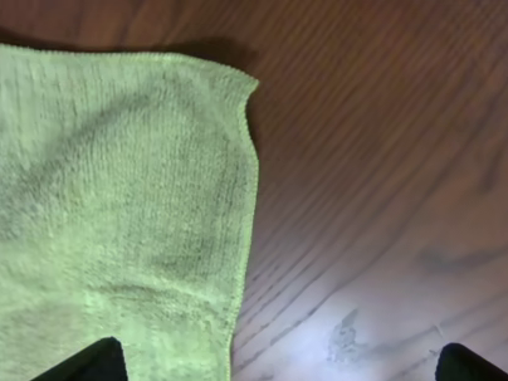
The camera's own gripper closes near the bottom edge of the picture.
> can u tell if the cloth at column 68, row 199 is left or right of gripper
left
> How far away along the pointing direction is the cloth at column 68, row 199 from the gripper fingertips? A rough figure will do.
about 0.14 meters
